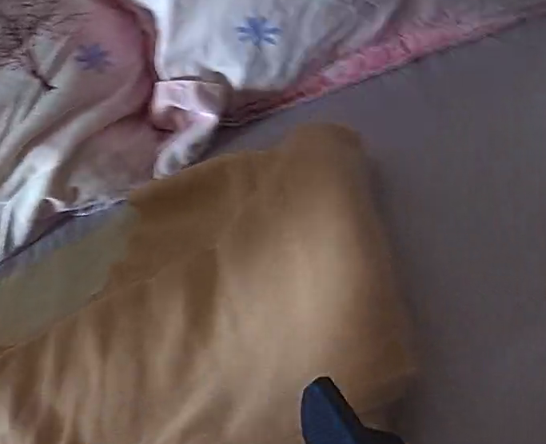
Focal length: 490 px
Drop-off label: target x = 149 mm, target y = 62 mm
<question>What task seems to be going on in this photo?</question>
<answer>A piece of tan fabric seems to be being folded or handled on a grey surface.</answer>
<question>Let me know the depth of the spot at (x=182, y=378).</question>
<answer>around 228 mm</answer>
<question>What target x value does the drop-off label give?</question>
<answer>The label gives a target x of 149 mm.</answer>
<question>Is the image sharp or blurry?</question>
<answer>Somewhat blurry</answer>
<question>is the spot at pixel (x=31, y=281) behind the spot at pixel (x=496, y=327) depth-wise
Yes or no?</question>
<answer>yes</answer>
<question>Determine whether the spot at pixel (x=193, y=216) is positioned at a distance of less than 520 mm from the camera. Yes or no?</question>
<answer>yes</answer>
<question>Figure out whether the spot at pixel (x=89, y=398) or the spot at pixel (x=173, y=44) is nearer the camera.</question>
<answer>the spot at pixel (x=89, y=398)</answer>
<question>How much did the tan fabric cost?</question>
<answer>Can't tell from the photo</answer>
